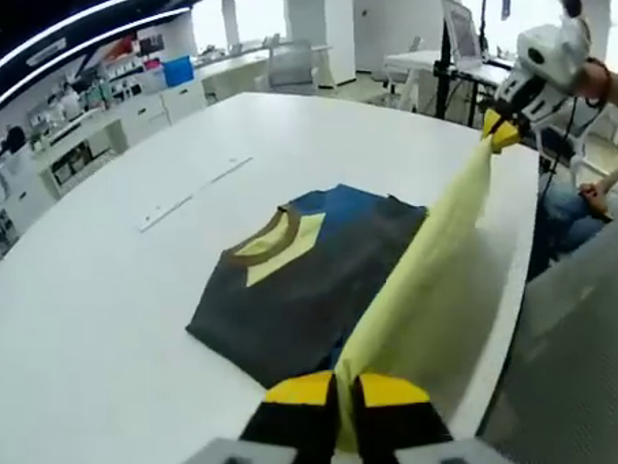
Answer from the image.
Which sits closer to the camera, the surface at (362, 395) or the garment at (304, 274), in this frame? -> surface at (362, 395)
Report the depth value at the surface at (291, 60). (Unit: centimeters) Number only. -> 255.7
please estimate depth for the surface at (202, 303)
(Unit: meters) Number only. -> 0.339
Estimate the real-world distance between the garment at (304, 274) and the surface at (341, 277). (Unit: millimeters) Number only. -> 46
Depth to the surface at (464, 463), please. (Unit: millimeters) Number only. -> 46
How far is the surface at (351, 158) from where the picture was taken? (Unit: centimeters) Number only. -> 56.6
